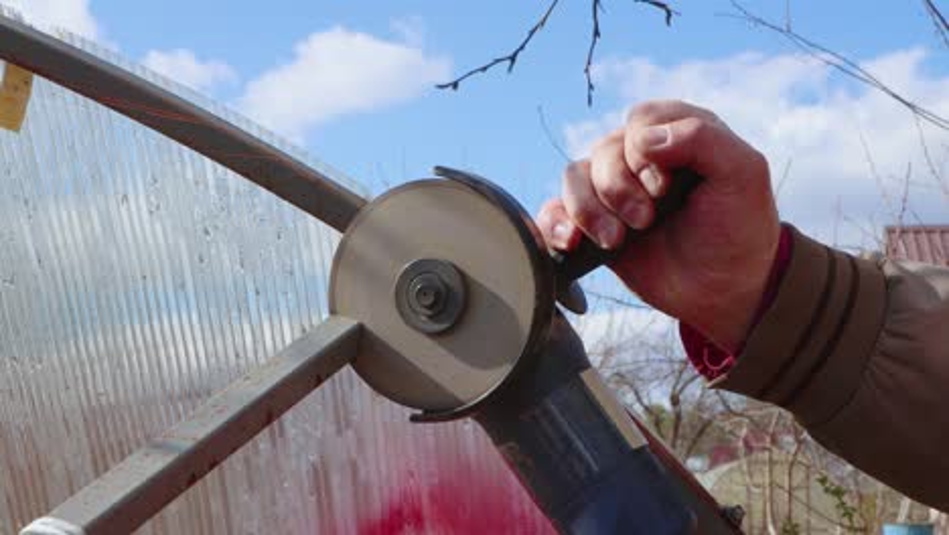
Which sits further from the lens, the cutting disc or the red sleeve cuff at pixel (718,355)? Format: JSON

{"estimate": "red sleeve cuff"}

Work out how long the red sleeve cuff at pixel (718,355) is. I need it in cm. Format: JSON

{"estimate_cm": 10.1}

Please check if the cutting disc's width goes beyond 7 cm. Format: JSON

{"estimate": true}

What's the disc nut at pixel (430,294)'s width in cm? Format: JSON

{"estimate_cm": 3.8}

